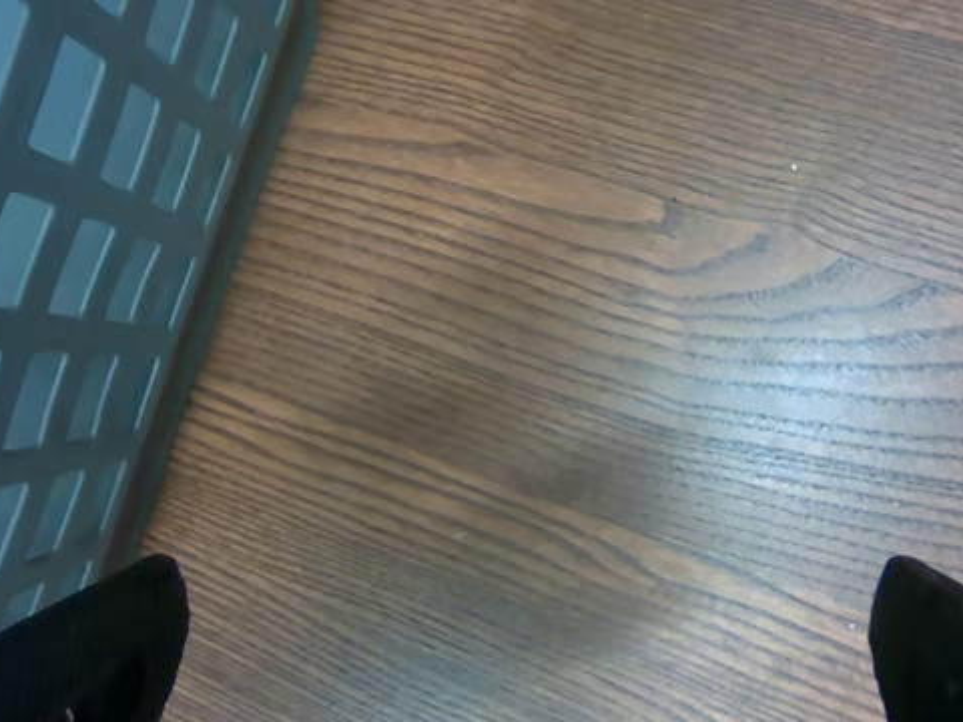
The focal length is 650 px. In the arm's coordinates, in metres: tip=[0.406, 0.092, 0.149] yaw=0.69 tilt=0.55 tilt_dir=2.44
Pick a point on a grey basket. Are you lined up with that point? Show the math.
Grey basket: pixel (81, 119)
Going straight down, the gripper lands at: (560, 483)
Gap right in the picture ≈ -0.108 m
Gap up in the picture ≈ 0.094 m
Picture right, in the arm's axes = (cos(yaw), sin(yaw)) = (cos(0.69), sin(0.69)) = (0.771, 0.637)
Picture up, in the arm's axes = (-sin(yaw), cos(yaw)) = (-0.637, 0.771)
Move = gap right × picture right + gap up × picture up = -0.108 × (0.771, 0.637) + 0.094 × (-0.637, 0.771) = (-0.143, 0.004) m
New position = tip + move = (0.406, 0.092) + (-0.143, 0.004) = (0.263, 0.096) m
Length of the move = √((-0.143)² + 0.004²) = 0.143 m
Lined up (within 0.02 m)? 0.143 ≥ 0.02, so no
